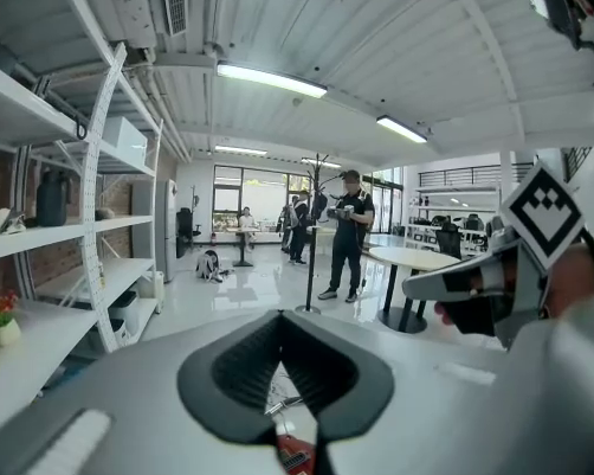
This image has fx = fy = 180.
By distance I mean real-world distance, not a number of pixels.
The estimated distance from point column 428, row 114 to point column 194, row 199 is 5.06 m.
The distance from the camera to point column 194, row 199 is 3.92 m.
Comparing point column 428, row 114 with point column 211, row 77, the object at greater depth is point column 428, row 114.
